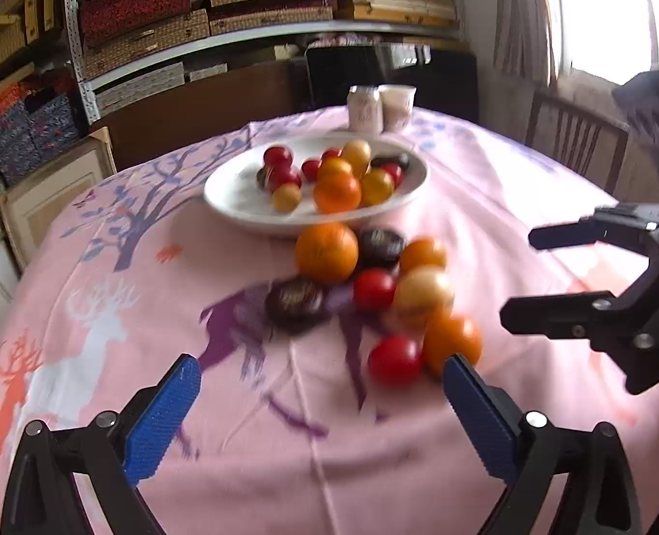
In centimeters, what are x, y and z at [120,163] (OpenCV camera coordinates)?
(-84.5, -43.1, 94.0)

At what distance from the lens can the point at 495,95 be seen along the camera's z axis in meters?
1.256

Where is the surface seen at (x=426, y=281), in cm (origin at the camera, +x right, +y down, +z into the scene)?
(6.0, 0.8, 17.7)

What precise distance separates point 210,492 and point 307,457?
0.058 metres

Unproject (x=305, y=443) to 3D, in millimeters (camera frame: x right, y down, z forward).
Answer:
(-12, 94, 139)

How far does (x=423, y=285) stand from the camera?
6.90 inches

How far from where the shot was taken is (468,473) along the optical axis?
0.113m

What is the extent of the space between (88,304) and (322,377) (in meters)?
0.248

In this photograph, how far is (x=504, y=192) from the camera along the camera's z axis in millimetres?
320

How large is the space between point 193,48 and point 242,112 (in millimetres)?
360

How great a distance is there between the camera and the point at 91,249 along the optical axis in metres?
0.304

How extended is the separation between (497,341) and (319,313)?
0.406 ft

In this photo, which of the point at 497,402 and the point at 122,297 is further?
the point at 122,297

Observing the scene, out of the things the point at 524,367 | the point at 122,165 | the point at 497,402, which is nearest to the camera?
the point at 497,402

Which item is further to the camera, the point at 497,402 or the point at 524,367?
the point at 524,367

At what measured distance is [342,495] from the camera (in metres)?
0.114

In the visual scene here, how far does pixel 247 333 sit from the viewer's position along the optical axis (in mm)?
200

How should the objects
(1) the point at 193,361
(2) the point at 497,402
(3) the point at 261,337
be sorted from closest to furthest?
(2) the point at 497,402, (1) the point at 193,361, (3) the point at 261,337

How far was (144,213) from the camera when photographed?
35.6cm

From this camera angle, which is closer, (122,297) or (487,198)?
(122,297)

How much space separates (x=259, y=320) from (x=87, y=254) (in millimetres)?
285

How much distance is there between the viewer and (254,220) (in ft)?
0.779

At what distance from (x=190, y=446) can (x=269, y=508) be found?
5.9 cm
